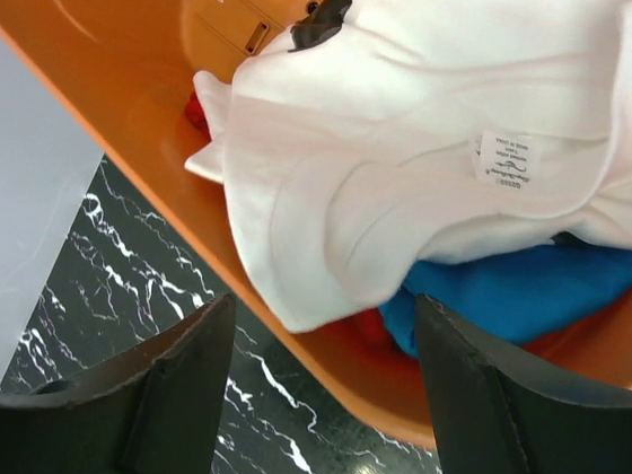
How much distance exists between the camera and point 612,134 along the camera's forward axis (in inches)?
5.83

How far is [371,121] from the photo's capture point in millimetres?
195

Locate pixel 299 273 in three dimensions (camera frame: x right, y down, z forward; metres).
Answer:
(-0.006, 0.013, 0.160)

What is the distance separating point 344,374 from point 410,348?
0.03m

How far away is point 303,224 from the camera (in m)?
0.16

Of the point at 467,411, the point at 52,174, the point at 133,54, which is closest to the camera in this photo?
the point at 467,411

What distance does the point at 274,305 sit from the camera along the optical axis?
0.16 m

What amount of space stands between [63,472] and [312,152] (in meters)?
0.14

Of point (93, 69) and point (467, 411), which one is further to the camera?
point (93, 69)

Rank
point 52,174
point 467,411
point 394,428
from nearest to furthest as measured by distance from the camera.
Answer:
point 467,411 < point 394,428 < point 52,174

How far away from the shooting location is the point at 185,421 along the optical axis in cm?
9.8

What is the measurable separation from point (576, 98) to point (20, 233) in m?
0.49

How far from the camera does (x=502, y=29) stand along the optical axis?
17.3 cm

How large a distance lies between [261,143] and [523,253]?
112 mm

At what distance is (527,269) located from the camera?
155 mm

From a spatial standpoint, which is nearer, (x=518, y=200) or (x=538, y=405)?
(x=538, y=405)

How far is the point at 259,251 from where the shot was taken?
164 mm

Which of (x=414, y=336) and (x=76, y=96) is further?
(x=76, y=96)

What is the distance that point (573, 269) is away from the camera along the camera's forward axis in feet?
0.49

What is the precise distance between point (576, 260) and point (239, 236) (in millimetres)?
122

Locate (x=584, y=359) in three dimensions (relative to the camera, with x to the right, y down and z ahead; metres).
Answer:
(0.088, 0.040, 0.140)

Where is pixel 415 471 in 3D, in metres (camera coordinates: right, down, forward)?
(0.075, 0.176, 0.323)

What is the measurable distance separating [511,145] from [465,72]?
0.122 feet
